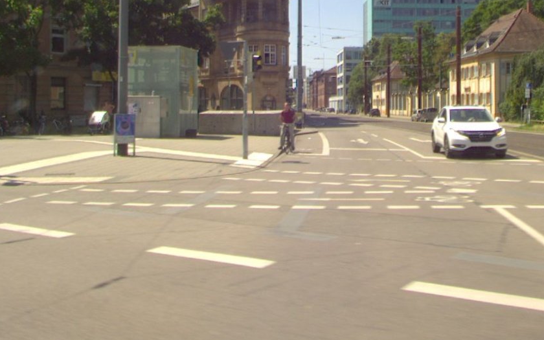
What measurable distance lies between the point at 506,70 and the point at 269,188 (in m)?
64.7

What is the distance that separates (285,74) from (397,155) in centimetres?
3924

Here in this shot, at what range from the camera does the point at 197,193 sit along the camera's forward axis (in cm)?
1219

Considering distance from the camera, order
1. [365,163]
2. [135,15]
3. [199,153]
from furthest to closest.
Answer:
[135,15]
[199,153]
[365,163]

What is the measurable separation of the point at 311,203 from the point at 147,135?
19.9m

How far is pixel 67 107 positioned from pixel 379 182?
38655 mm

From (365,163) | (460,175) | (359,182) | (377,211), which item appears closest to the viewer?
(377,211)

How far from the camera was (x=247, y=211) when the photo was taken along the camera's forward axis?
972 centimetres

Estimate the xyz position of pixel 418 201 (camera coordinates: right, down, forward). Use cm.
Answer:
(238, 48, 1030)

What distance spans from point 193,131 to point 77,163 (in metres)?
17.1

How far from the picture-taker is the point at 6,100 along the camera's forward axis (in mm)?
44289

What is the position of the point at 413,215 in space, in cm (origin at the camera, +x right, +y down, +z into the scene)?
(200, 61, 896)

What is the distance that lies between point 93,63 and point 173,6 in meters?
6.25

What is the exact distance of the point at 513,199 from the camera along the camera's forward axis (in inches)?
408

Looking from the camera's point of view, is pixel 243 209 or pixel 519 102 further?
pixel 519 102

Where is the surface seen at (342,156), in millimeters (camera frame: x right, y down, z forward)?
(2482, -457, 22195)

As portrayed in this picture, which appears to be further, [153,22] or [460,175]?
[153,22]

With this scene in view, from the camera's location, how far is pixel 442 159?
20.0m

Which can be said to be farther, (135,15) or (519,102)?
(519,102)

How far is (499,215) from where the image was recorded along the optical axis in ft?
28.8

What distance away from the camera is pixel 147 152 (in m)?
22.1

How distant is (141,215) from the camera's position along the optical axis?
9.16 meters

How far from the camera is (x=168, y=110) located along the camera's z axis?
1157 inches
